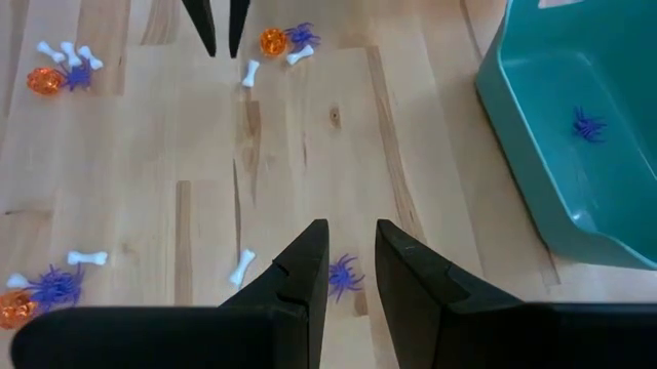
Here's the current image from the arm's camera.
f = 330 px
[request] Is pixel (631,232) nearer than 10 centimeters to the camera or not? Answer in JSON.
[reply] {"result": false}
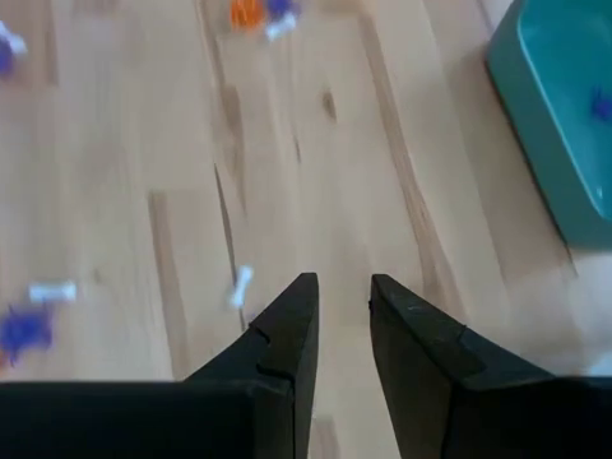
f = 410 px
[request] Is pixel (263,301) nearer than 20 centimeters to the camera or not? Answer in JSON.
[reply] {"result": false}
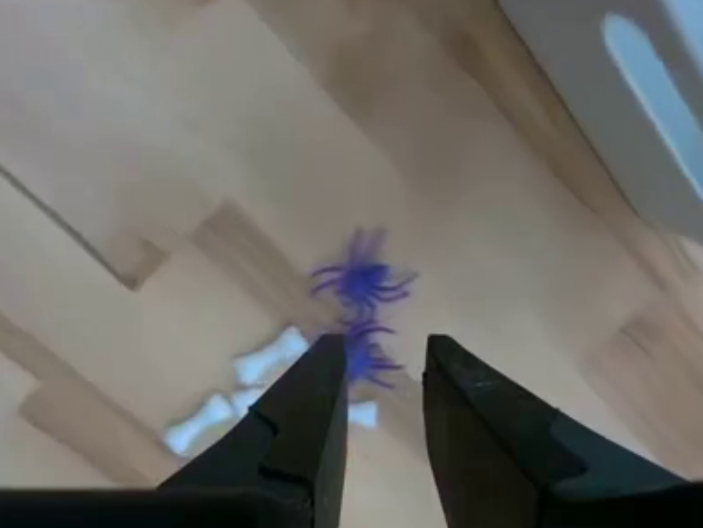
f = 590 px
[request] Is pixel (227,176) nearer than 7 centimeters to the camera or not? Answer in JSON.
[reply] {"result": false}
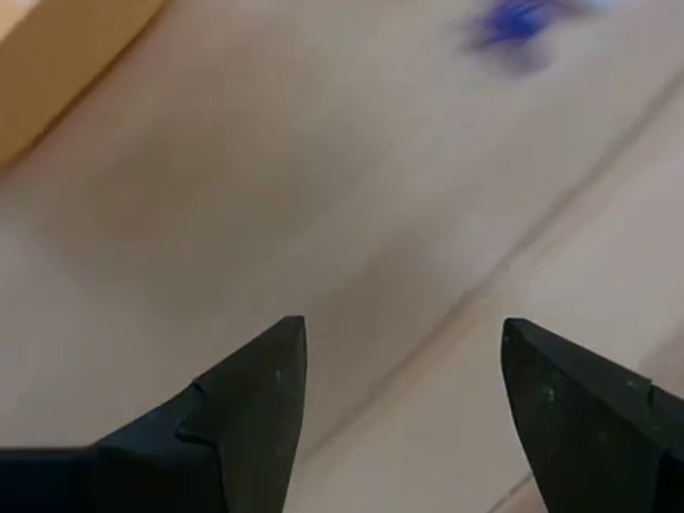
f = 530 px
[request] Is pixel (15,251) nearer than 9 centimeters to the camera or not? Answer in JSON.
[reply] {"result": false}
